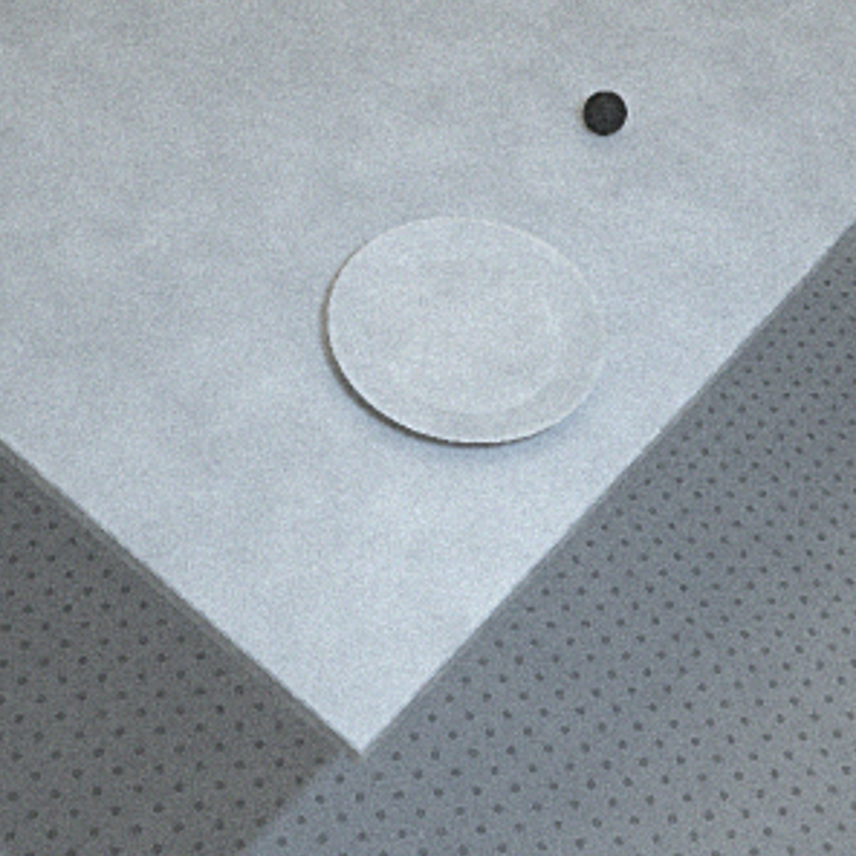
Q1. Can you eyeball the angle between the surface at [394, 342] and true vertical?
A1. 90°

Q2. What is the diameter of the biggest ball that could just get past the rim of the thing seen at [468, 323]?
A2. 22 cm

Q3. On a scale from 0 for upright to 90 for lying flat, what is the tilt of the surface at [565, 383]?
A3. 68°

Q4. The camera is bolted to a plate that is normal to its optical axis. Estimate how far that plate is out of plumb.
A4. 57°

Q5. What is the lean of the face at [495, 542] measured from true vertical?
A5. 90°

